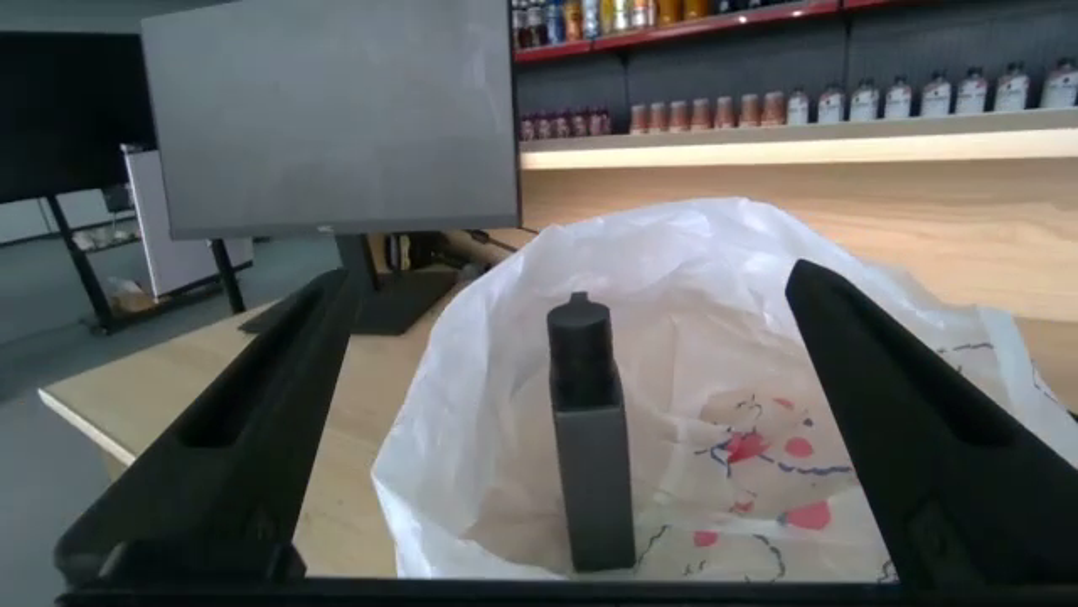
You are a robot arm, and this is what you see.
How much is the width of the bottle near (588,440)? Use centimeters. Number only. 3.3
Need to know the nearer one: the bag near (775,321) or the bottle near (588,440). bottle
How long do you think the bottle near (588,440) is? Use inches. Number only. 5.7
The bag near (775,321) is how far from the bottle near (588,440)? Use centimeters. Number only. 15.8
